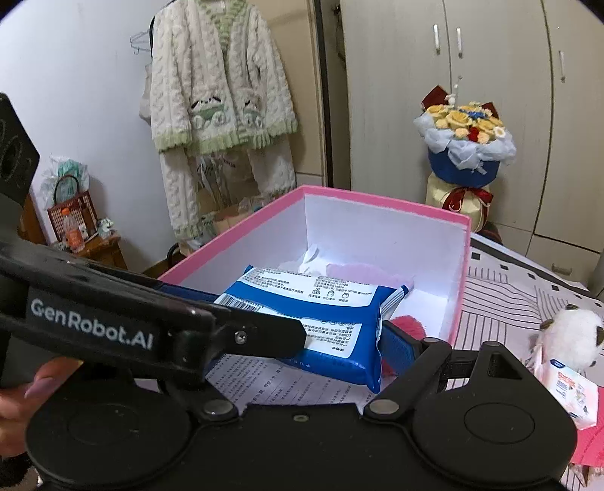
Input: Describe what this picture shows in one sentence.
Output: A black hand-held gripper is at a blue and white packet by an open white box with pink edges, in a room with a hanging knitted cardigan, a bouquet and pale cabinets.
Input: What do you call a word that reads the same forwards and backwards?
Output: A palindrome
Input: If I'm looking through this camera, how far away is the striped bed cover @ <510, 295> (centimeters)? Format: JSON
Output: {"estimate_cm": 30.4}
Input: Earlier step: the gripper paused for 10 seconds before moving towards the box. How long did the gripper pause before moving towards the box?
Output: 10 seconds
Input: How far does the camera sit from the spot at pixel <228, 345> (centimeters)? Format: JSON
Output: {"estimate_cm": 9.2}
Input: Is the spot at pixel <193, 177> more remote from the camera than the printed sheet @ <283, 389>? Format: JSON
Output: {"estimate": true}
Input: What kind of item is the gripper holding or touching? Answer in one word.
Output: Packet
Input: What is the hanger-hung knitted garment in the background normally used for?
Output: Wearing to keep warm
